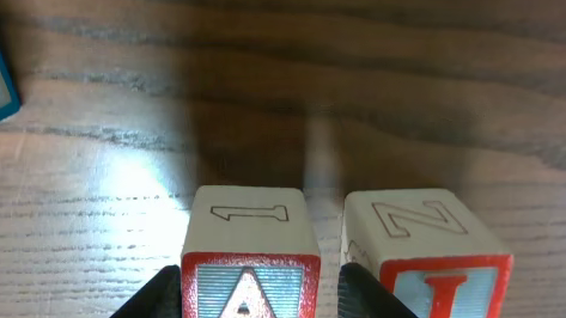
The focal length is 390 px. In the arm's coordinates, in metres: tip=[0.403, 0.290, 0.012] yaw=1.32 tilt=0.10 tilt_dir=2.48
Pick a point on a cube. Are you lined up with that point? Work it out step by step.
Cube: at (251, 249)
Going straight down, the gripper lands at: (256, 294)
Offset right in the picture ≈ -0.001 m
Offset up in the picture ≈ 0.017 m
Picture right, in the arm's axes = (cos(yaw), sin(yaw)) = (cos(1.32), sin(1.32)) = (0.248, 0.969)
Picture up, in the arm's axes = (-sin(yaw), cos(yaw)) = (-0.969, 0.248)
Move = offset right × picture right + offset up × picture up = -0.001 × (0.248, 0.969) + 0.017 × (-0.969, 0.248) = (-0.017, 0.003) m
Goal = tip + move = (0.403, 0.290) + (-0.017, 0.003) = (0.386, 0.293) m
Length of the move = √((-0.017)² + 0.003²) = 0.017 m
Lined up (within 0.02 m)? 0.017 < 0.02, so yes
